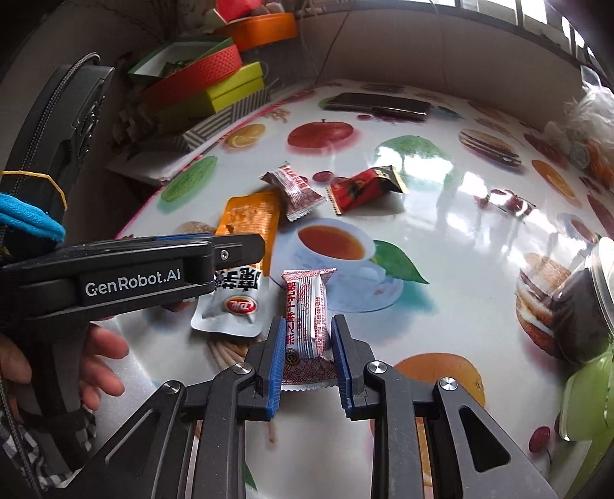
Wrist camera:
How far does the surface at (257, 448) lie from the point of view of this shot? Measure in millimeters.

98

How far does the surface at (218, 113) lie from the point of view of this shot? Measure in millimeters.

346

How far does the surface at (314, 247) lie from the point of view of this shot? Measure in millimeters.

165

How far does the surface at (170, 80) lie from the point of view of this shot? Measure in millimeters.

248

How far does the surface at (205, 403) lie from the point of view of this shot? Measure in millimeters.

61

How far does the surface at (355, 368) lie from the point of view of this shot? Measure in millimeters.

75

